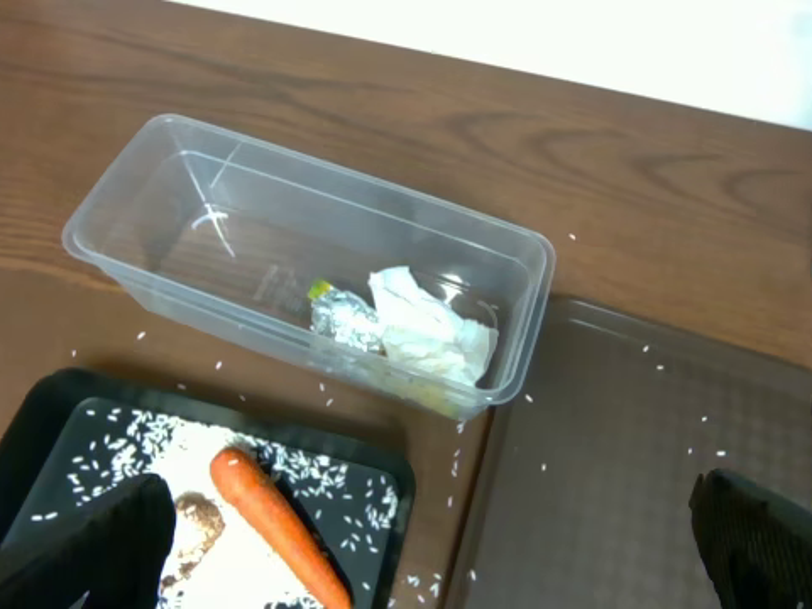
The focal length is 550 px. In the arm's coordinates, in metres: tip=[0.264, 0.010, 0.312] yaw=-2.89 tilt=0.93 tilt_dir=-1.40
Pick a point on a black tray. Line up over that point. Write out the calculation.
Black tray: at (22, 488)
Spot straight below the gripper: (380, 563)
Offset right in the image ≈ -0.247 m
Offset up in the image ≈ 0.042 m
Image right, in the arm's axes = (cos(yaw), sin(yaw)) = (cos(-2.89), sin(-2.89)) = (-0.969, -0.249)
Image up, in the arm's axes = (-sin(yaw), cos(yaw)) = (0.249, -0.969)
Move = offset right × image right + offset up × image up = -0.247 × (-0.969, -0.249) + 0.042 × (0.249, -0.969) = (0.250, 0.021) m
New position = tip + move = (0.264, 0.010) + (0.250, 0.021) = (0.514, 0.031) m
Distance to move = √(0.250² + 0.021²) = 0.251 m
Lined up before moving (within 0.02 m)? 0.251 ≥ 0.02, so no
